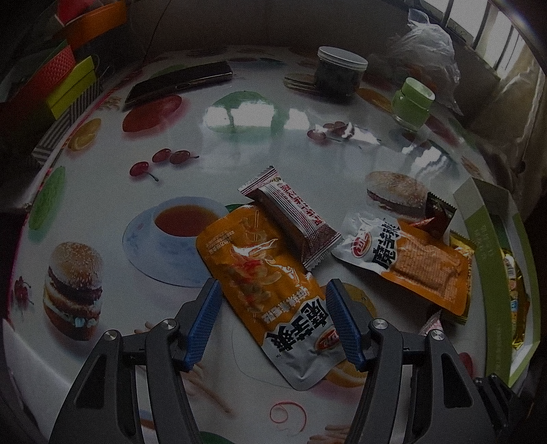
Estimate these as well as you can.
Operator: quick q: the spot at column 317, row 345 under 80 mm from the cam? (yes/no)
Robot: No.
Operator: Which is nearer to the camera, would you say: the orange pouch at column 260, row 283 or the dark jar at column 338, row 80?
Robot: orange pouch
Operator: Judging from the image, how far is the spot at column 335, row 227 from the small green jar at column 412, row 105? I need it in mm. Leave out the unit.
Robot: 217
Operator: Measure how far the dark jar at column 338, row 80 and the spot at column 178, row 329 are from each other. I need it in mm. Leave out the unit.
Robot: 306
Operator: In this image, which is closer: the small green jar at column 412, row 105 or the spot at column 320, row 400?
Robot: spot at column 320, row 400
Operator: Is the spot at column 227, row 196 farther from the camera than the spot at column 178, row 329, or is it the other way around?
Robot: spot at column 227, row 196
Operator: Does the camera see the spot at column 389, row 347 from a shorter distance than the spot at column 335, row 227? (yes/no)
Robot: Yes.
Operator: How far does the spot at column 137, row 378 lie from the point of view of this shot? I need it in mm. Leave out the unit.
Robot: 92
